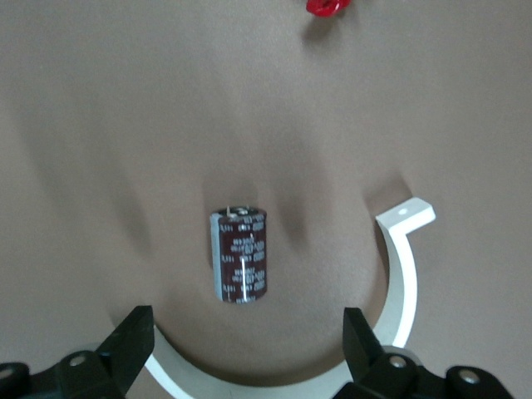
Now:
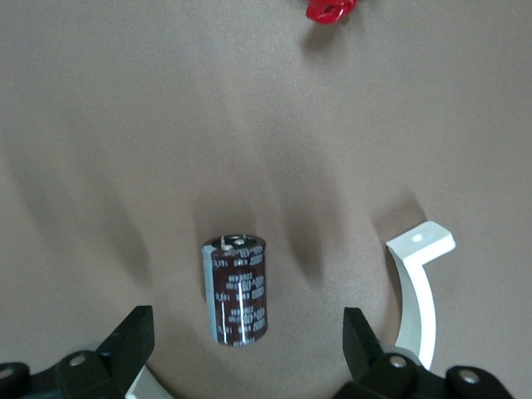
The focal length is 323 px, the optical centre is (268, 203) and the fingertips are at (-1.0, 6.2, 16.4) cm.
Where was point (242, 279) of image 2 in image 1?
[245, 242]
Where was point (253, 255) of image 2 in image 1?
[255, 222]
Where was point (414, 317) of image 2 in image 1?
[398, 283]
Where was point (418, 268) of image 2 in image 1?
[402, 237]
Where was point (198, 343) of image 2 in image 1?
[203, 305]
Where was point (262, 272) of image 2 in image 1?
[263, 238]
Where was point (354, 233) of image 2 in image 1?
[347, 207]
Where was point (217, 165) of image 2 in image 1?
[224, 143]
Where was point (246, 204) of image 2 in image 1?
[249, 178]
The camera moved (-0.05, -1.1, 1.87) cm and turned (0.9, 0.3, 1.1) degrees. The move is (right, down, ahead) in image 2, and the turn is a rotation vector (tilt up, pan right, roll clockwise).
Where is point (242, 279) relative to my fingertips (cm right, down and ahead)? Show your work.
Same point in image 1: (245, 242)
Lens distortion: small
Corrected for the turn = (245, 242) rotated by (-0.9, -0.3, -1.1) degrees = (244, 248)
Shift in y = 248 - 279 = -31 px
Pixels from centre = 248 - 203 = 45 px
Depth = (focal length * move down - pixels from centre * move ahead) / shift = (323 * (-1.1) - 45 * 1.87) / (-31) = (-355.3 - 84.15) / (-31) = -439.45 / (-31) = 14.2 cm
Right of the camera = (x - centre x) * depth / focal length = (242 - 268) * 14.2 / 323 = -1.1 cm
Down from the camera = (y - centre y) * depth / focal length = (279 - 203) * 14.2 / 323 = 3.3 cm
Offset = (right, down, depth) - fingertips = (-1.1, 3.3, 14.2) - (-1.0, 6.2, 16.4) = (-0.1, -2.9, -2.2) cm
Would the fingertips close on that exact spot? no
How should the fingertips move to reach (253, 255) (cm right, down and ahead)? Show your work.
Same point in image 1: (255, 222)
Lens distortion: small
Corrected for the turn = (255, 222) rotated by (-0.9, -0.3, -1.1) degrees = (254, 227)
Shift in y = 227 - 255 = -28 px
Pixels from centre = 227 - 203 = 24 px
Depth = (focal length * move down - pixels from centre * move ahead) / shift = (323 * (-1.1) - 24 * 1.87) / (-28) = (-355.3 - 44.88) / (-28) = -400.18 / (-28) = 14.3 cm
Right of the camera = (x - centre x) * depth / focal length = (253 - 268) * 14.3 / 323 = -0.7 cm
Down from the camera = (y - centre y) * depth / focal length = (255 - 203) * 14.3 / 323 = 2.3 cm
Offset = (right, down, depth) - fingertips = (-0.7, 2.3, 14.3) - (-1.0, 6.2, 16.4) = (0.3, -3.9, -2.1) cm
Would the fingertips close on that exact spot? no
